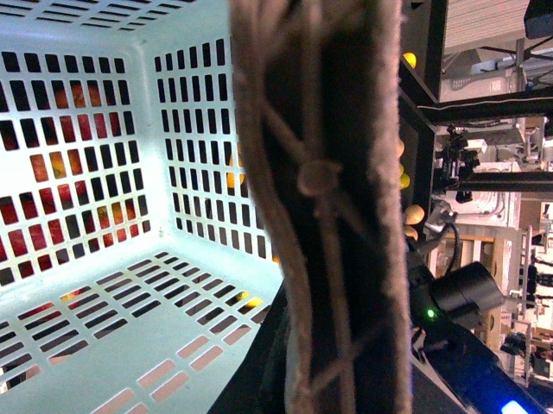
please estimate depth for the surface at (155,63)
Somewhere near 30.1 centimetres.

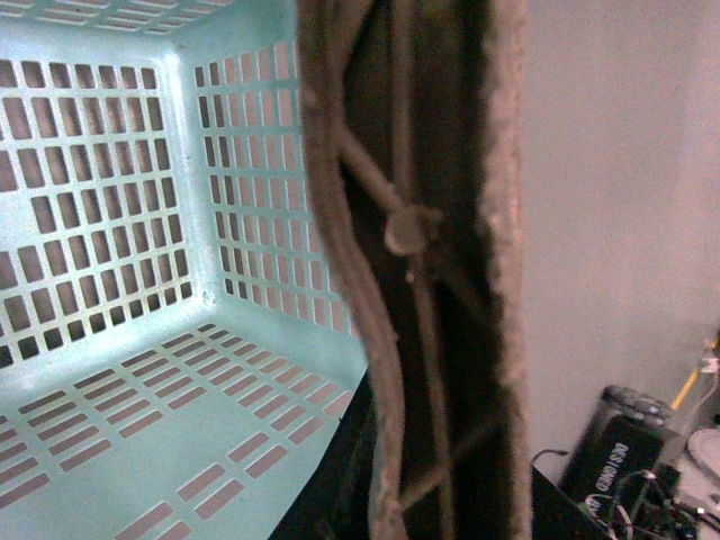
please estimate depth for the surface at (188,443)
Somewhere near 25.5 centimetres.

